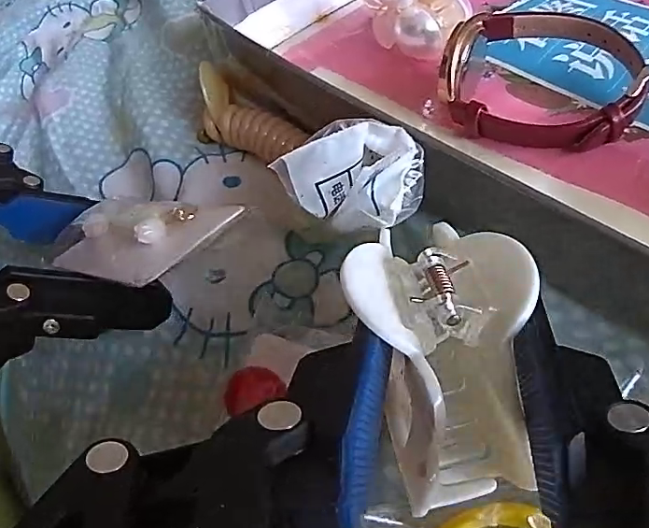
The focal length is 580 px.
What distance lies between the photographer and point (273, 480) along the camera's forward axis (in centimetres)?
7.4

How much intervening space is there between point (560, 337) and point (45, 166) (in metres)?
0.24

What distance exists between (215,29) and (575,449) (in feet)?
0.68

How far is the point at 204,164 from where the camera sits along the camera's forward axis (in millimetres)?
228

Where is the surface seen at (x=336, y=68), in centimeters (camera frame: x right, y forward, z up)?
(0.4, 23.6, 8.3)

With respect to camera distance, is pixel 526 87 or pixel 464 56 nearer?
pixel 464 56

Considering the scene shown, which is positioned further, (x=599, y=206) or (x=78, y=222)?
(x=78, y=222)

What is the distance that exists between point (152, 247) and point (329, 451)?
0.09 m

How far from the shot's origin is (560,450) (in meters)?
0.07

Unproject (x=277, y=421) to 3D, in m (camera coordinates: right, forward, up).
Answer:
(-0.008, 0.083, -0.023)

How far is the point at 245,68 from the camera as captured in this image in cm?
21.8

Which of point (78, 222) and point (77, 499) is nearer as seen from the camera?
point (77, 499)

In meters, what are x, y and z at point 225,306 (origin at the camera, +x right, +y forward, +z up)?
(-0.032, 0.185, -0.014)

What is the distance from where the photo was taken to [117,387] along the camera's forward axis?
0.594 feet

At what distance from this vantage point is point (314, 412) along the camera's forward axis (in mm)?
87

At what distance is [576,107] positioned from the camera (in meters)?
0.19

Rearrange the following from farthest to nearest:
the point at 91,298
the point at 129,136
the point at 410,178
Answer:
the point at 129,136 → the point at 91,298 → the point at 410,178

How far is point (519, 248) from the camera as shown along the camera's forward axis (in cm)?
11.8

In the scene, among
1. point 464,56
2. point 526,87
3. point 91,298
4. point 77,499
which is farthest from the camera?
point 526,87

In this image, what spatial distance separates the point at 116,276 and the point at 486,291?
0.10m

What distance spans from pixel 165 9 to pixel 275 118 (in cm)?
13.3

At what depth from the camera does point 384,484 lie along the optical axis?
0.14m

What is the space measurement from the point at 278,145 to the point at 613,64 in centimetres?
13.5
